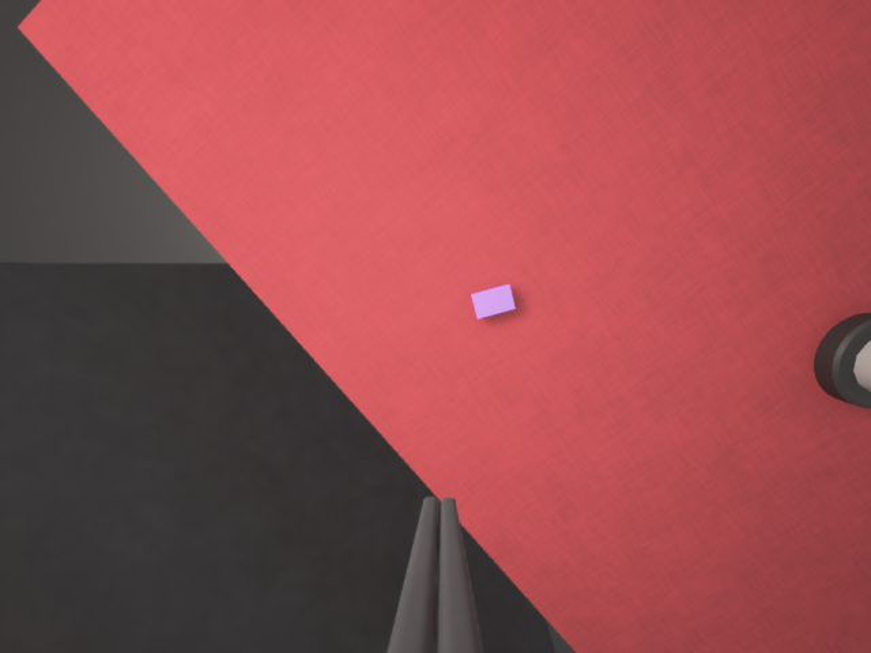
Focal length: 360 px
> What is the vertical displacement of the block from the gripper axis in the end effector's frame in centimetres? A rough figure will do. Count up as positive.
+3
> how much left or right till im lined up with the block
[centimetres] A rough figure will do. Positive means right.
+5
> Please say if pixel 587,467 is on the left or right of the tool.
right
> Tell me whether pixel 565,474 is left or right of the end effector.
right
> Pixel 579,600, left or right of the fingertips, and how much in centimetres? A rough figure will do. Use signs: + is right.
+15
